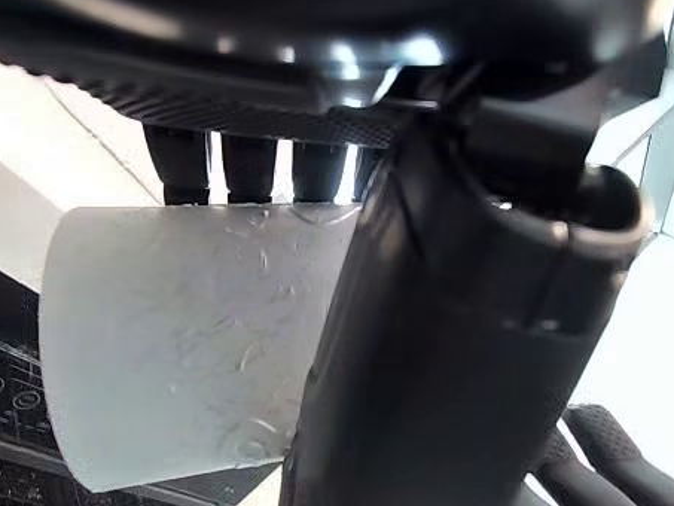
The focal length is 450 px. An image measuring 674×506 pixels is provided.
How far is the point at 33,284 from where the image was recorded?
21.0cm

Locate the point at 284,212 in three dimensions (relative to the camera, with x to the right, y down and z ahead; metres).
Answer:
(-0.012, -0.010, 0.106)

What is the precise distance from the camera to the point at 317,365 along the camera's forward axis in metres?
0.073

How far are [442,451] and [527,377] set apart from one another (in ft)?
0.053

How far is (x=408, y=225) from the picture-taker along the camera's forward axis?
0.055m

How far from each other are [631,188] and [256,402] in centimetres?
7.6

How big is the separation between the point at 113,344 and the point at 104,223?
1.06 inches

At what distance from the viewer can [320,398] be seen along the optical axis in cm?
7.0

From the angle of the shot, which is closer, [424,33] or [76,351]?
[424,33]

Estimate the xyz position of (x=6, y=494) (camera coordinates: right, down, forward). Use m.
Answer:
(-0.264, 0.193, 0.353)

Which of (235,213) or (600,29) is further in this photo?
(235,213)

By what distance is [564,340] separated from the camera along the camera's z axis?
55 millimetres

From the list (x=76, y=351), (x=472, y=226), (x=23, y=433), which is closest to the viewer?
(x=472, y=226)

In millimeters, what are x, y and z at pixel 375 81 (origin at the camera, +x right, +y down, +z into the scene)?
(5, -22, 58)

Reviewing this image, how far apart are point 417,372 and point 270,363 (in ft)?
0.146

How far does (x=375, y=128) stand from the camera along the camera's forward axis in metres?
0.074

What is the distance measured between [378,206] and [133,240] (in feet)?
0.207

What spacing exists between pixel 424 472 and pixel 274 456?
4.2 cm

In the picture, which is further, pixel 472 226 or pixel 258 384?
pixel 258 384

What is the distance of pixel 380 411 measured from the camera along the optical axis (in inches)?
2.43

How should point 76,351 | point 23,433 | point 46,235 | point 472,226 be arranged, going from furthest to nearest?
1. point 23,433
2. point 46,235
3. point 76,351
4. point 472,226

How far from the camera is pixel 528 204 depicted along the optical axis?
5.7cm

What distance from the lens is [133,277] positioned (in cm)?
9.5
